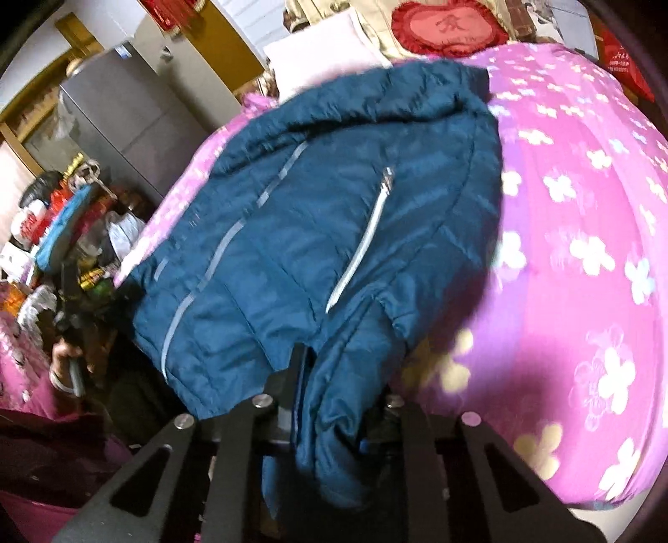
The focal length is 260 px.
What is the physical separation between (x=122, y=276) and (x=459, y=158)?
830 mm

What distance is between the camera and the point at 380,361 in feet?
0.298

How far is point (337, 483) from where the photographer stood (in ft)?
0.210

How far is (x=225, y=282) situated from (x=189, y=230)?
0.723ft

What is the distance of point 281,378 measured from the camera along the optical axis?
0.091 m

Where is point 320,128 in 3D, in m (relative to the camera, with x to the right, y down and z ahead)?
(-0.003, -0.241, 0.340)

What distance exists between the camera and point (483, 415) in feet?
0.354

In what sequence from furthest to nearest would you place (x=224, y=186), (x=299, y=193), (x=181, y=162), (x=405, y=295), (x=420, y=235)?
(x=181, y=162), (x=224, y=186), (x=299, y=193), (x=420, y=235), (x=405, y=295)

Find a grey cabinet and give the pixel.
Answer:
(121,121)

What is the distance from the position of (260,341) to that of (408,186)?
0.172 meters

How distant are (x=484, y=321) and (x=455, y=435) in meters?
0.099

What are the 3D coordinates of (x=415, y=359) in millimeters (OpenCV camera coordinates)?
(58, 46, 147)

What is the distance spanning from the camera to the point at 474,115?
7.68 inches

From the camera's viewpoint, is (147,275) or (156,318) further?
(147,275)

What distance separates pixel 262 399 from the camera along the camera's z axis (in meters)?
0.078

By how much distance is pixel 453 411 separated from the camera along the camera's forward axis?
0.119 metres

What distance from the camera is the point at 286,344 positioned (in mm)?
168

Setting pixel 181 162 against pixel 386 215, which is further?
pixel 181 162
